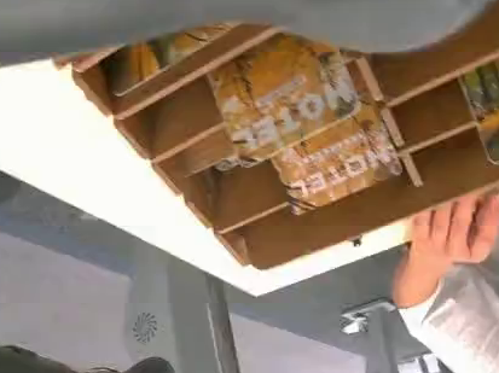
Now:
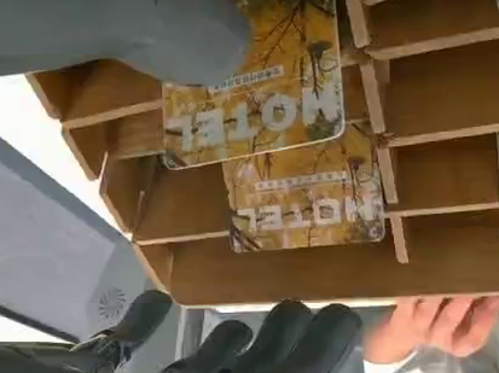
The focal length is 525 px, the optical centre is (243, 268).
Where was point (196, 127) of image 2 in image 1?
[255, 133]
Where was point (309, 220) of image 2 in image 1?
[345, 175]
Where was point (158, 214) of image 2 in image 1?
[226, 208]
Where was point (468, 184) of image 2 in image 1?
[448, 115]
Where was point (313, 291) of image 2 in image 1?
[363, 225]
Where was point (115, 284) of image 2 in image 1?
[143, 310]
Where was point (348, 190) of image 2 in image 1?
[366, 145]
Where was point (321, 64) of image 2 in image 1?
[330, 67]
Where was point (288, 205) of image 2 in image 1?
[326, 170]
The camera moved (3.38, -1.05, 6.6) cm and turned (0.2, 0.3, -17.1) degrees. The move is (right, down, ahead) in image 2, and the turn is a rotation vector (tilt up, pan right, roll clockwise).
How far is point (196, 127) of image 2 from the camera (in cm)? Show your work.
In image 1: (255, 133)
Lens distortion: small
Corrected for the turn = (255, 133) rotated by (-0.2, -0.3, 17.1) degrees = (291, 144)
Parallax in x = 291 − 196 = 95 px
Pixels from centre = 291 − 243 = 48 px
Depth = (focal length × move right − pixels from centre × move ahead) ÷ parallax = (525 × 3.38 − 48 × 6.6) ÷ 95 = (1774.5 − 316.8) ÷ 95 = 1457.7 ÷ 95 = 15.3 cm
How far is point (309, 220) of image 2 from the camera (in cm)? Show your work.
In image 1: (345, 175)
Lens distortion: small
Corrected for the turn = (345, 175) rotated by (-0.2, -0.3, 17.1) degrees = (365, 211)
Parallax in x = 365 − 309 = 56 px
Pixels from centre = 365 − 243 = 122 px
Depth = (focal length × move right − pixels from centre × move ahead) ÷ parallax = (525 × 3.38 − 122 × 6.6) ÷ 56 = (1774.5 − 805.2) ÷ 56 = 969.3 ÷ 56 = 17.3 cm
